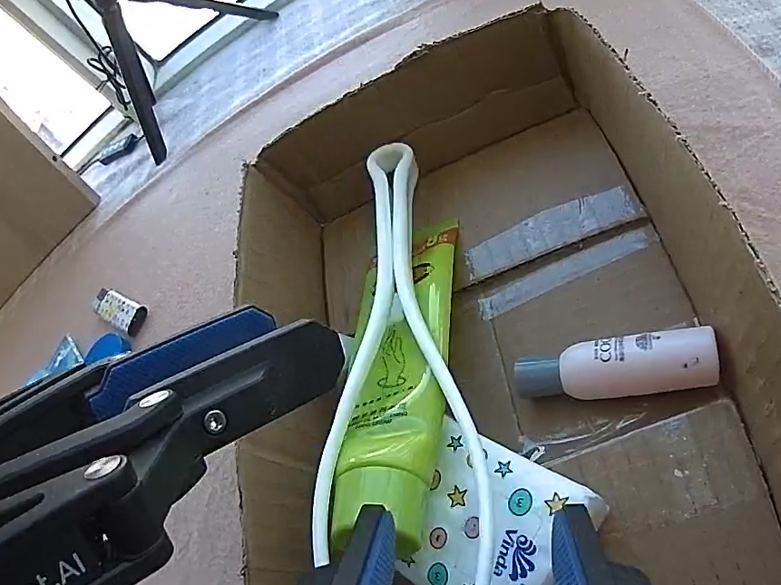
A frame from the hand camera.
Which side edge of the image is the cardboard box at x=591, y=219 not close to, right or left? left
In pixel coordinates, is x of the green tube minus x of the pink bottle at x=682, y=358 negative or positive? negative
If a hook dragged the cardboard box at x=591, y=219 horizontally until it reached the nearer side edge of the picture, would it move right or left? right
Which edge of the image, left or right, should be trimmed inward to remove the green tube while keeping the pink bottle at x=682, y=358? left
